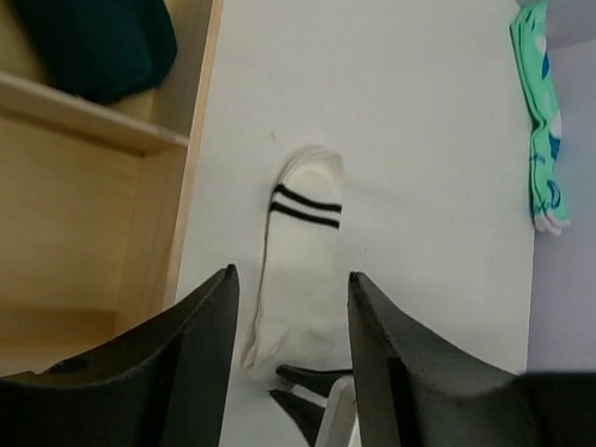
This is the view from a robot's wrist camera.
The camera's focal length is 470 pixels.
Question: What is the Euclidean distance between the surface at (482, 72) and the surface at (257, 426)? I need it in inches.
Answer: 20.6 inches or so.

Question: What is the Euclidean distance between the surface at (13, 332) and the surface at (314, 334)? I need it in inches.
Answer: 8.7 inches or so.

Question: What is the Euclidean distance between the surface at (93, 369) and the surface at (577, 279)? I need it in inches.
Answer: 33.5 inches or so.

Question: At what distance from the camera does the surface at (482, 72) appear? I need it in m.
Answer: That's 0.616 meters.

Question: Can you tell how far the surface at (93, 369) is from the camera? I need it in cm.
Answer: I'd estimate 7.3 centimeters.

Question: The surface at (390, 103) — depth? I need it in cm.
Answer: It's about 45.9 centimeters away.

